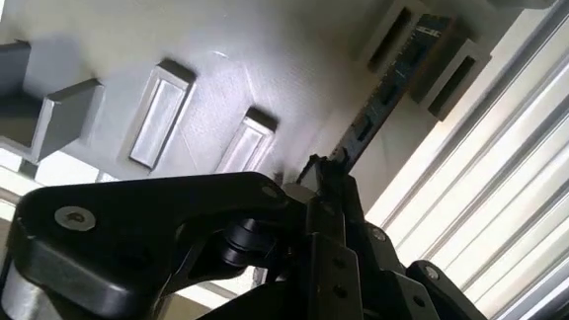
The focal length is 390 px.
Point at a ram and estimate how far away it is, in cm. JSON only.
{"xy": [390, 81], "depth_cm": 14.7}
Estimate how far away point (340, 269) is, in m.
0.09
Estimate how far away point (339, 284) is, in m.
0.08
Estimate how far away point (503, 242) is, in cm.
25.7
